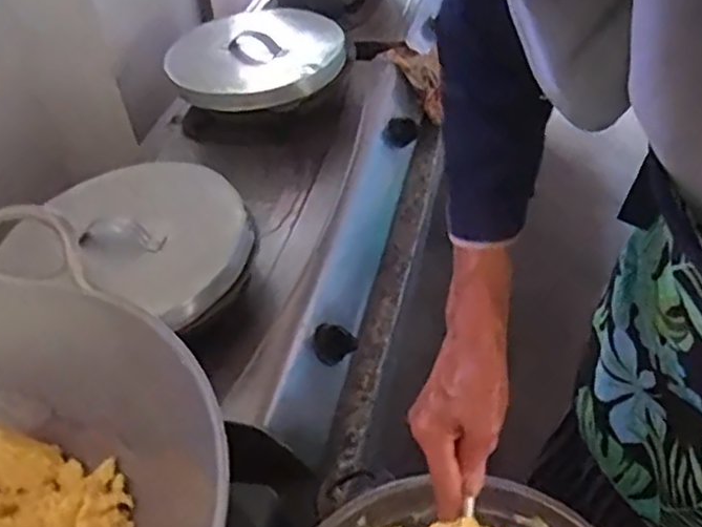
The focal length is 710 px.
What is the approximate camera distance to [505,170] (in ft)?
1.512

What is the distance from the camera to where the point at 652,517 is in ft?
2.337

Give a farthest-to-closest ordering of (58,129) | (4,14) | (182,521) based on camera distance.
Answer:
(58,129), (4,14), (182,521)

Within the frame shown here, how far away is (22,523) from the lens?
576 millimetres

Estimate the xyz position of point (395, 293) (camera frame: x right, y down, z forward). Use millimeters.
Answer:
(60, 40, 954)

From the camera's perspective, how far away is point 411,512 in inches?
25.15

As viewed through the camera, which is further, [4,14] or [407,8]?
[407,8]

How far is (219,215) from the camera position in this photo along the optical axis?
76.4cm

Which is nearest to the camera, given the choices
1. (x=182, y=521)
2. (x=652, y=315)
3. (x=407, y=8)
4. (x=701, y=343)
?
(x=701, y=343)

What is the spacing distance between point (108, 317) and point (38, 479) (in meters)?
0.174

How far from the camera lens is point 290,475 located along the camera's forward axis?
746 millimetres

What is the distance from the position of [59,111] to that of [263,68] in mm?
316

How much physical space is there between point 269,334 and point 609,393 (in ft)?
1.168

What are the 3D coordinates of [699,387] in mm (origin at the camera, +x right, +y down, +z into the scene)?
(264, 94, 520)

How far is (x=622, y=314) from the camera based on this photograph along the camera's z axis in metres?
0.605

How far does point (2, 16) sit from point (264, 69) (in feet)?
1.089

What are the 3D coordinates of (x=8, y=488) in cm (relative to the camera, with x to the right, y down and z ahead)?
(-28.0, 18.5, 61.8)

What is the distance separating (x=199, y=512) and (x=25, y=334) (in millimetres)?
235

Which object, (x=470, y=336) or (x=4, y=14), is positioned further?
(x=4, y=14)

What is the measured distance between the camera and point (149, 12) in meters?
1.239

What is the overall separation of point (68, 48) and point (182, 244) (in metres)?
0.489

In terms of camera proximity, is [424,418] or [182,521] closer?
[424,418]

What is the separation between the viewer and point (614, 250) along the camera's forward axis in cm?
142.1
